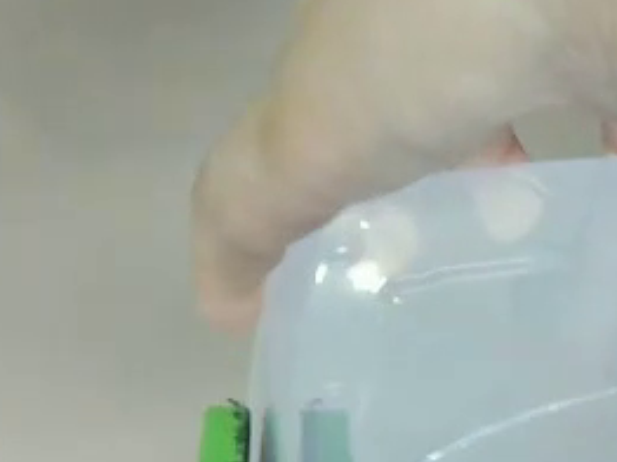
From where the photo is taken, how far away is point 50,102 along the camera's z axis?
12.37 inches

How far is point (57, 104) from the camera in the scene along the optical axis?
0.315 metres

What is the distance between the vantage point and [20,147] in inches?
12.48

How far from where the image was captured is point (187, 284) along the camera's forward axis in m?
0.353

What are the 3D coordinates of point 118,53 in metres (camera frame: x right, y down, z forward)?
(-0.071, -0.068, 0.314)

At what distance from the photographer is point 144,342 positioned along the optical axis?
1.175 ft

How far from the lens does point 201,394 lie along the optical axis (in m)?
0.374

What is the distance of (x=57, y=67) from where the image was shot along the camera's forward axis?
310mm

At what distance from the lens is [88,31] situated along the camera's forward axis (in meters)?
0.309

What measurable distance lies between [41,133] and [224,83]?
7.4cm

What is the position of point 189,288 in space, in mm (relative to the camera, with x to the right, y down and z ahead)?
(-49, 24, 353)

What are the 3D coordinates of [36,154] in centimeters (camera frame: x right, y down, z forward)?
(-10.5, -3.0, 32.0)

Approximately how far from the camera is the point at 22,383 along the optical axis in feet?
1.152
